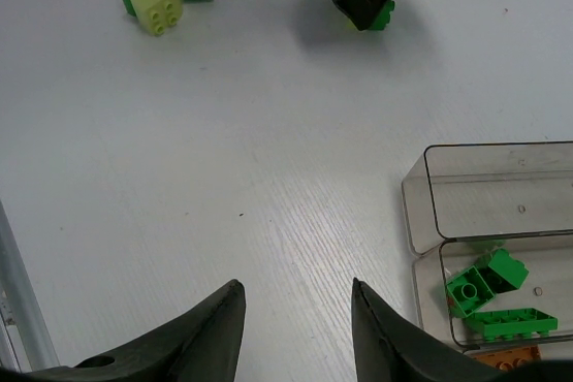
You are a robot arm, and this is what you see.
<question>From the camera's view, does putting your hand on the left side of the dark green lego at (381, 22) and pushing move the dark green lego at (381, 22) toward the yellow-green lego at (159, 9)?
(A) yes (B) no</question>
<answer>(B)</answer>
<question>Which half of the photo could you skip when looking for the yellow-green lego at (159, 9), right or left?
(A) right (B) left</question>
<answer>(A)</answer>
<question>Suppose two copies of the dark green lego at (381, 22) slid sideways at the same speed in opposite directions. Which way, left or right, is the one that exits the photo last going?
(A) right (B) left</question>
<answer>(B)</answer>
